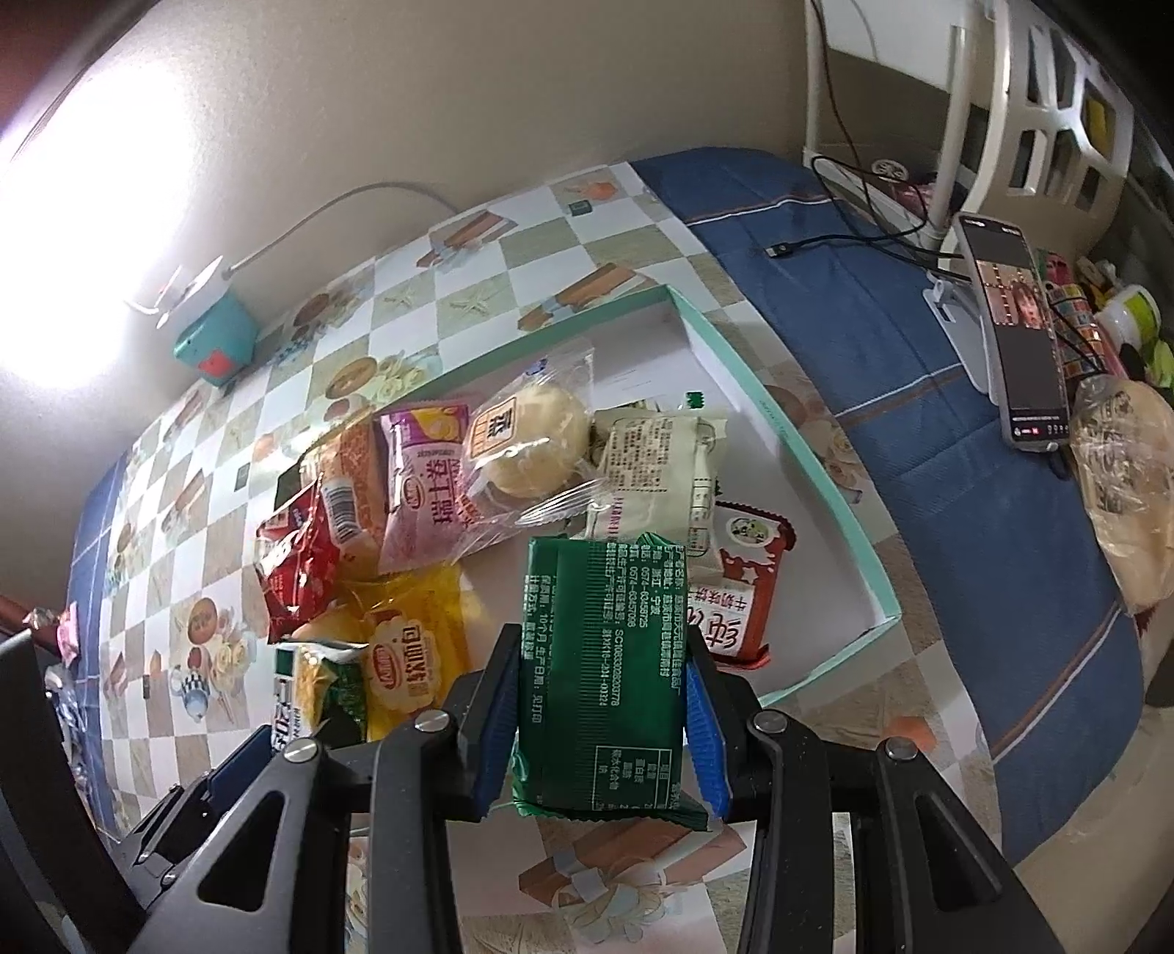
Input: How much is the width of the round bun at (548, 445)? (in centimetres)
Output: Maybe 3.1 centimetres.
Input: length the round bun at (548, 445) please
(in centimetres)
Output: Looks like 5.3 centimetres.
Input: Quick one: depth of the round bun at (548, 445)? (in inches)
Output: About 7.5 inches from the camera.
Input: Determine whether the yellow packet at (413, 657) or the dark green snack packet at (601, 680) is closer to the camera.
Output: The nearer one is the dark green snack packet.
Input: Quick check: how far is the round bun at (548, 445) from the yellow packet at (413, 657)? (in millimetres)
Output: Roughly 107 millimetres in a straight line.
